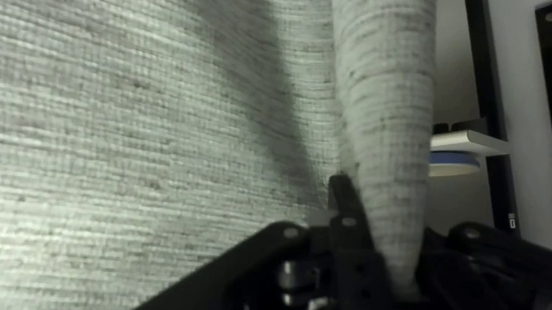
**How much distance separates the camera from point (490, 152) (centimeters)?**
The depth is 118.3 cm.

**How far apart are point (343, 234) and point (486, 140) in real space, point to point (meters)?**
They're about 1.133 m apart.

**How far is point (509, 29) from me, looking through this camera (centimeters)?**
126.4 cm.

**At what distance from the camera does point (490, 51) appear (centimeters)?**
About 128.0 cm from the camera.

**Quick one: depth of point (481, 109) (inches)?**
Point (481, 109) sits about 50.8 in away.

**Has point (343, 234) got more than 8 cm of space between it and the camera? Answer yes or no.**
Yes.

